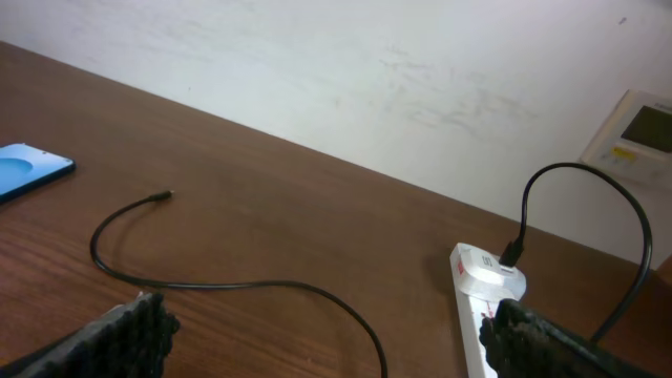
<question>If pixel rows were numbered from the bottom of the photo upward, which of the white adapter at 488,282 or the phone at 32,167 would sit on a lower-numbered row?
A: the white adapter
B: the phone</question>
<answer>A</answer>
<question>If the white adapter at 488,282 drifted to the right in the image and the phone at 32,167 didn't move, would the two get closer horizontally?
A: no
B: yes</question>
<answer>A</answer>
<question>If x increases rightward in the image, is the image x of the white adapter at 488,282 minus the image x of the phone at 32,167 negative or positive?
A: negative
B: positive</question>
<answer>B</answer>
